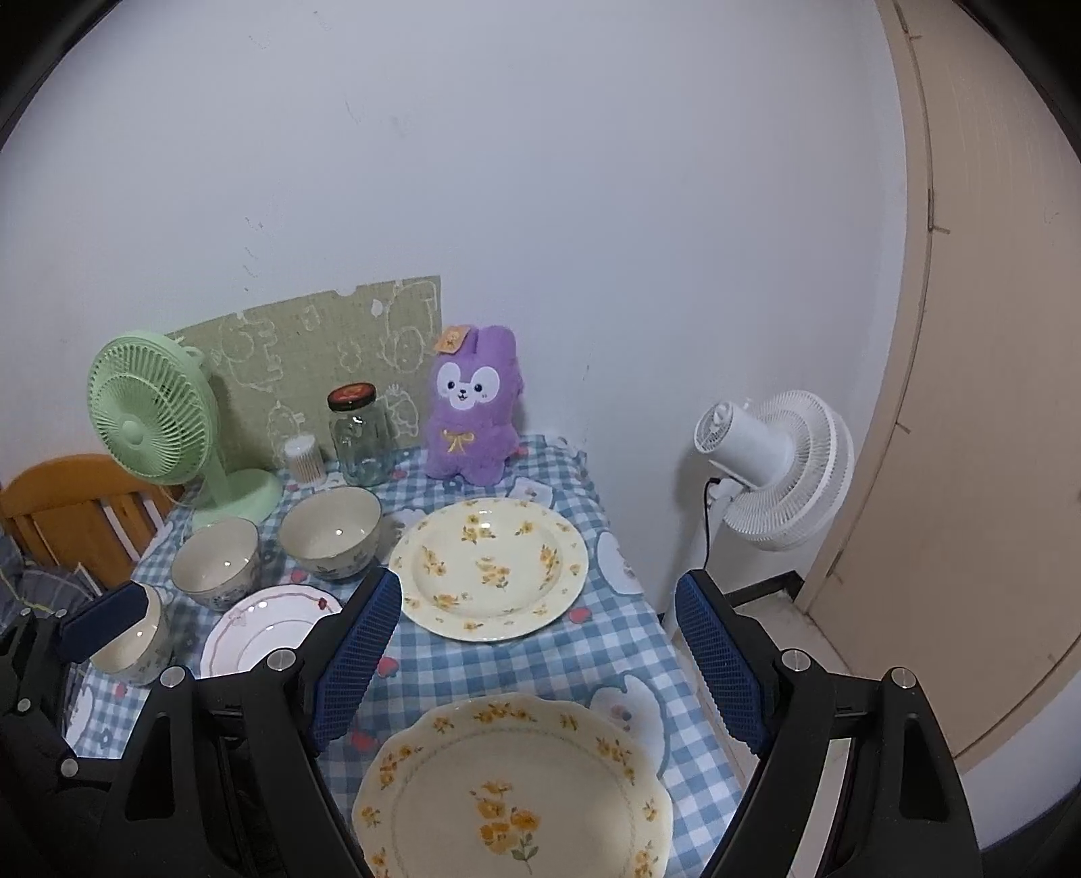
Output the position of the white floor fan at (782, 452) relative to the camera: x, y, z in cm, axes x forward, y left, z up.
(59.6, -40.1, 1.9)
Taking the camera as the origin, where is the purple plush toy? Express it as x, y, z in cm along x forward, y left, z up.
(55.6, 8.9, 3.6)
